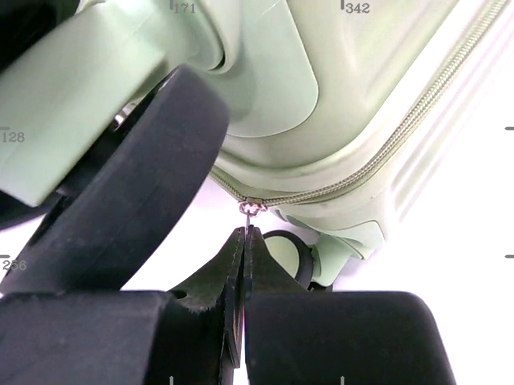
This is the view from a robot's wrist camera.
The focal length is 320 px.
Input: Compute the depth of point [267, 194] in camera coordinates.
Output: 14.4 cm
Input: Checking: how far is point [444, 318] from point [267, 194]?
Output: 14.8 cm
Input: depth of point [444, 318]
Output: 19.8 cm
